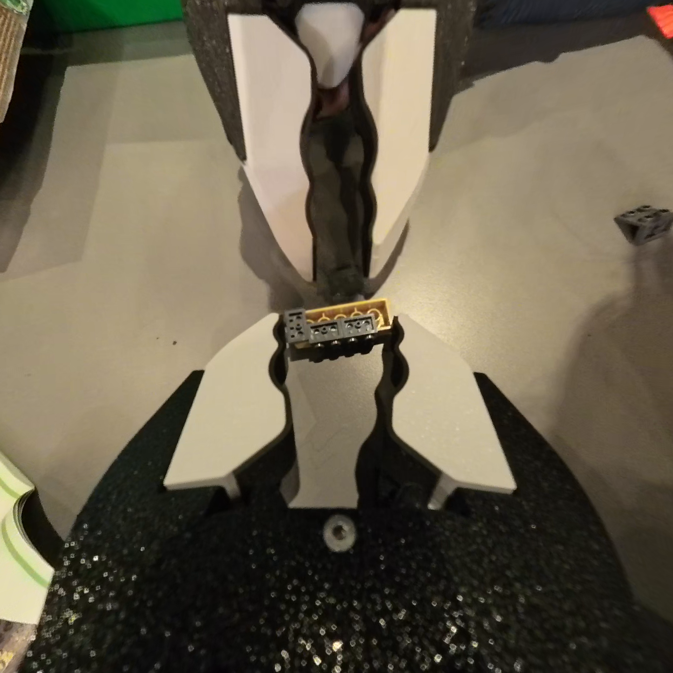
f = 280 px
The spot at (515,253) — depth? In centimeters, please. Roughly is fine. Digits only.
15

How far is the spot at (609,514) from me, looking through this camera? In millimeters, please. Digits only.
114

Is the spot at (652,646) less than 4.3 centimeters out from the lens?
No

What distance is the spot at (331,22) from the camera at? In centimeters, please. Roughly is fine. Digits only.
11

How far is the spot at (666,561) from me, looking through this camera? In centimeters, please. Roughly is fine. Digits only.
11

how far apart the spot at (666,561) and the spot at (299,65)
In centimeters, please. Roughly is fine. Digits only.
23

